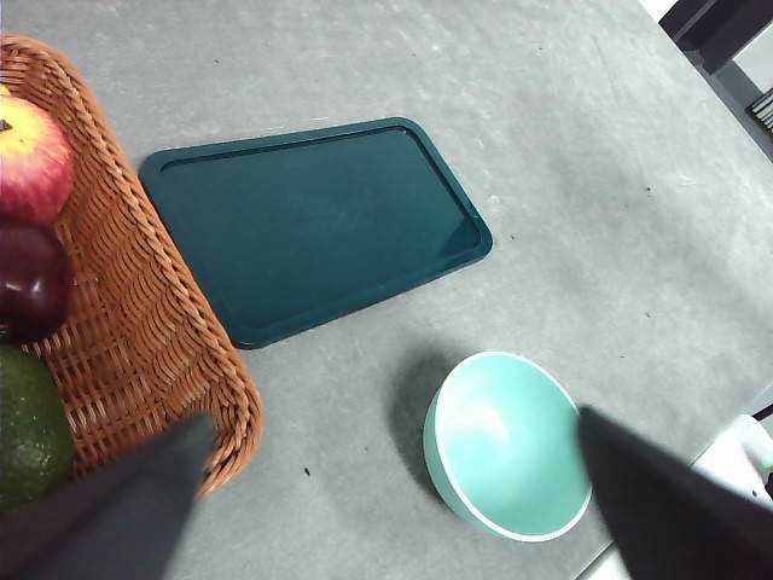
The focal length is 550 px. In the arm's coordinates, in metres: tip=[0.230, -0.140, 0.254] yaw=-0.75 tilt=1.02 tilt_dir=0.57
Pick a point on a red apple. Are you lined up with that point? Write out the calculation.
Red apple: pixel (36, 278)
Spot straight below the gripper: (240, 575)
Offset right in the picture ≈ -0.128 m
Offset up in the picture ≈ 0.116 m
Picture right, in the arm's axes = (cos(yaw), sin(yaw)) = (cos(-0.75), sin(-0.75)) = (0.732, -0.682)
Picture up, in the arm's axes = (-sin(yaw), cos(yaw)) = (0.682, 0.732)
Move = offset right × picture right + offset up × picture up = -0.128 × (0.732, -0.682) + 0.116 × (0.682, 0.732) = (-0.015, 0.172) m
New position = tip + move = (0.230, -0.140) + (-0.015, 0.172) = (0.215, 0.032) m
Distance to move = √((-0.015)² + 0.172²) = 0.173 m
Lined up (within 0.02 m)? 0.173 ≥ 0.02, so no
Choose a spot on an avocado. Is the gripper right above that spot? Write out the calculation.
Avocado: pixel (36, 440)
Spot straight below the gripper: (240, 575)
Offset right in the picture ≈ -0.105 m
Offset up in the picture ≈ 0.041 m
Picture right, in the arm's axes = (cos(yaw), sin(yaw)) = (cos(-0.75), sin(-0.75)) = (0.732, -0.682)
Picture up, in the arm's axes = (-sin(yaw), cos(yaw)) = (0.682, 0.732)
Move = offset right × picture right + offset up × picture up = -0.105 × (0.732, -0.682) + 0.041 × (0.682, 0.732) = (-0.049, 0.102) m
New position = tip + move = (0.230, -0.140) + (-0.049, 0.102) = (0.181, -0.038) m
Distance to move = √((-0.049)² + 0.102²) = 0.113 m
Lined up (within 0.02 m)? 0.113 ≥ 0.02, so no
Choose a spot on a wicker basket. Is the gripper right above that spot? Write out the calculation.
Wicker basket: pixel (140, 357)
Spot straight below the gripper: (240, 575)
Offset right in the picture ≈ -0.077 m
Offset up in the picture ≈ 0.106 m
Picture right, in the arm's axes = (cos(yaw), sin(yaw)) = (cos(-0.75), sin(-0.75)) = (0.732, -0.682)
Picture up, in the arm's axes = (-sin(yaw), cos(yaw)) = (0.682, 0.732)
Move = offset right × picture right + offset up × picture up = -0.077 × (0.732, -0.682) + 0.106 × (0.682, 0.732) = (0.016, 0.130) m
New position = tip + move = (0.230, -0.140) + (0.016, 0.130) = (0.246, -0.010) m
Distance to move = √(0.016² + 0.130²) = 0.131 m
Lined up (within 0.02 m)? 0.131 ≥ 0.02, so no
